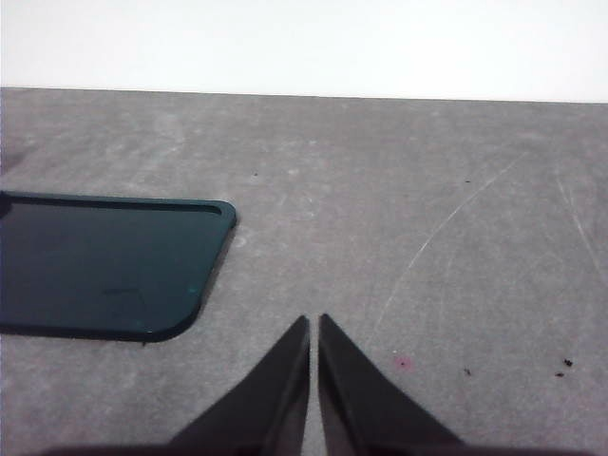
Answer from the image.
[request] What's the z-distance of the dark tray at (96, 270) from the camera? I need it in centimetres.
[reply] 32.0 centimetres
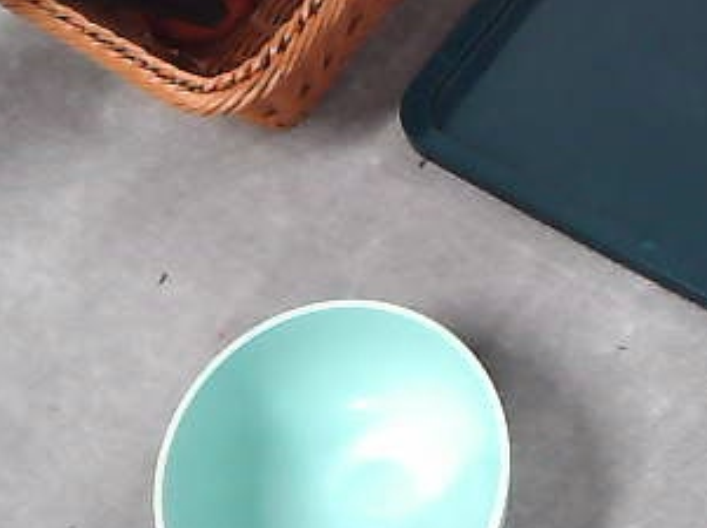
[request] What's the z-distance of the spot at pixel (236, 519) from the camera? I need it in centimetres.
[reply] 36.3 centimetres
